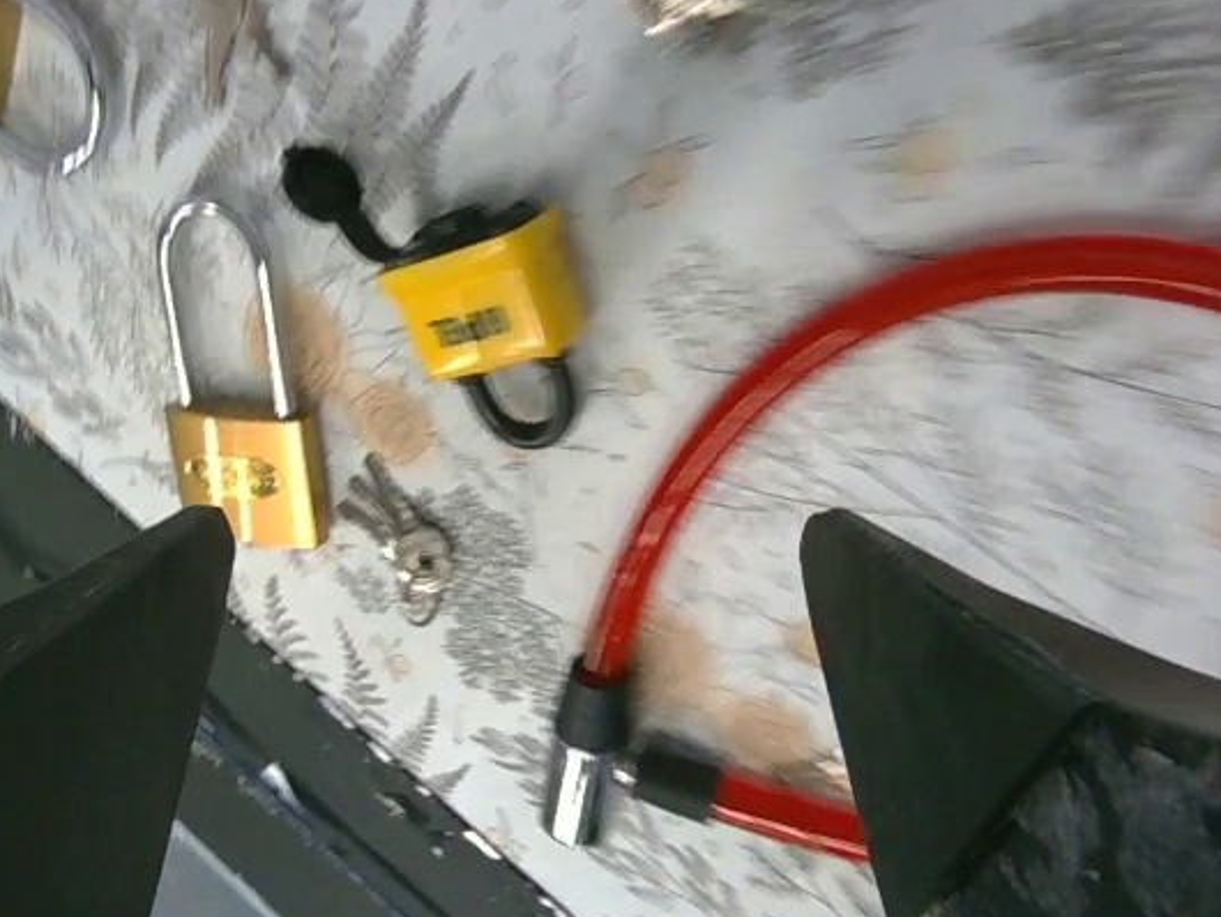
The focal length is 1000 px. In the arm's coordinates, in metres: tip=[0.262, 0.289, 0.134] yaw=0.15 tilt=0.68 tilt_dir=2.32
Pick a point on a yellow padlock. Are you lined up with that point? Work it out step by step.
Yellow padlock: at (478, 314)
Where the gripper would land if lowered vertically: (725, 330)
Gap right in the image ≈ -0.058 m
Gap up in the image ≈ 0.005 m
Image right, in the arm's axes = (cos(yaw), sin(yaw)) = (cos(0.15), sin(0.15)) = (0.989, 0.149)
Image up, in the arm's axes = (-sin(yaw), cos(yaw)) = (-0.149, 0.989)
Move = gap right × image right + gap up × image up = -0.058 × (0.989, 0.149) + 0.005 × (-0.149, 0.989) = (-0.058, -0.004) m
New position = tip + move = (0.262, 0.289) + (-0.058, -0.004) = (0.204, 0.285) m
Distance to move = √((-0.058)² + (-0.004)²) = 0.058 m
Lined up (within 0.02 m)? 0.058 ≥ 0.02, so no
